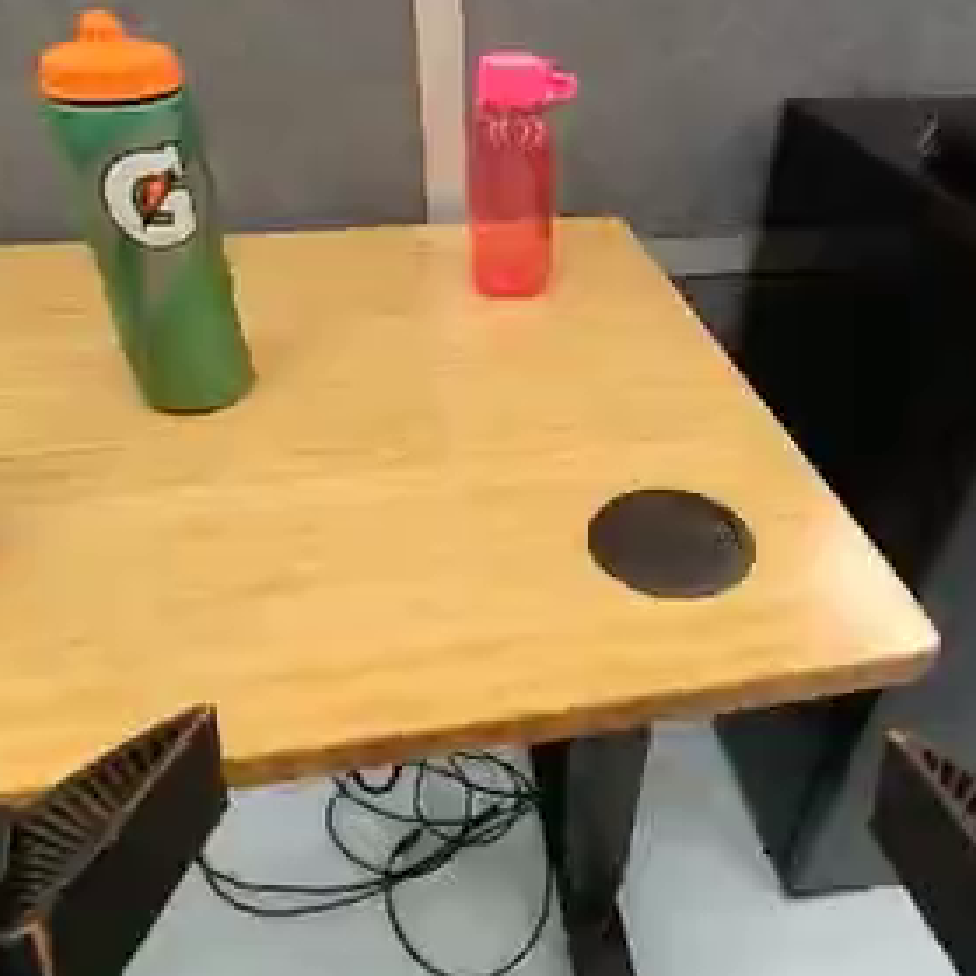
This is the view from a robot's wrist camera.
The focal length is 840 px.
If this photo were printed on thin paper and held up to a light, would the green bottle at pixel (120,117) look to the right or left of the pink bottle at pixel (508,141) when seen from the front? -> left
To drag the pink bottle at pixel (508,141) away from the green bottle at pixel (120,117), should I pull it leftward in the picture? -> no
